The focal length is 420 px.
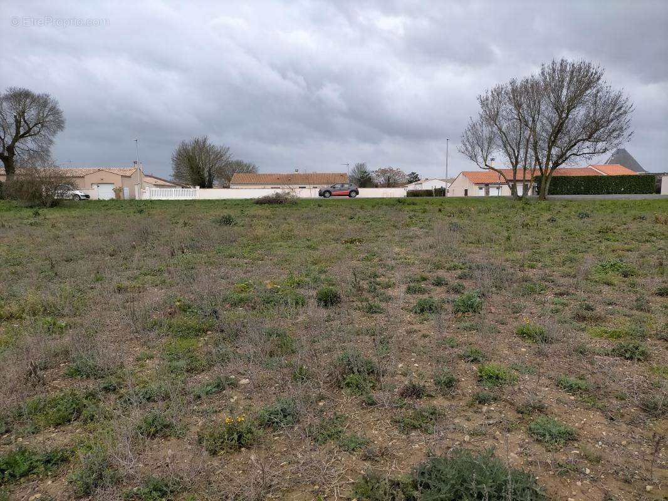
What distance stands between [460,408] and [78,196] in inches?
1781

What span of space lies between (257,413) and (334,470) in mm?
914

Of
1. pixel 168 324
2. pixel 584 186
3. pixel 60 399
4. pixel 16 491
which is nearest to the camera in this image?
pixel 16 491

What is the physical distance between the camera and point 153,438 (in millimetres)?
3266

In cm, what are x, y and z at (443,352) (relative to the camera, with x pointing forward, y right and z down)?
(448, 117, 109)

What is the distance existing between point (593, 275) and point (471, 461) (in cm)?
630

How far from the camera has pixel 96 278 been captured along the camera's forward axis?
8047 millimetres

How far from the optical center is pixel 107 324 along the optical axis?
5609mm

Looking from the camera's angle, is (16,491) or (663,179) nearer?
(16,491)

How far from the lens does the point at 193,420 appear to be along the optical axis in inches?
137

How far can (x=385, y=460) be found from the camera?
9.65 ft

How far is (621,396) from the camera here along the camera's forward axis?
11.8 feet

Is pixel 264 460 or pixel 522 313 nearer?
pixel 264 460

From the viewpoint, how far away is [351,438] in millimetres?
3166

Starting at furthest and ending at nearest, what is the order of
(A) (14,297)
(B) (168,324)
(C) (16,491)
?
1. (A) (14,297)
2. (B) (168,324)
3. (C) (16,491)

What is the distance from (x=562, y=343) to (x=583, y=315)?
113 cm

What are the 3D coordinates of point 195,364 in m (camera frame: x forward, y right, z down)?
(4.38, -1.44, 1.18)

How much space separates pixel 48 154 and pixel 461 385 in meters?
47.0

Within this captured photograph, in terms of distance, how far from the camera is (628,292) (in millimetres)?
6477

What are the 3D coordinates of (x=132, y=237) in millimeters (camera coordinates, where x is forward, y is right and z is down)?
(12414, -5943, -379)

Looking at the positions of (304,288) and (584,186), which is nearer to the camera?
(304,288)

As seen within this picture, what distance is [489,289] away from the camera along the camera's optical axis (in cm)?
670

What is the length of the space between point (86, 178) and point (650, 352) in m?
57.3
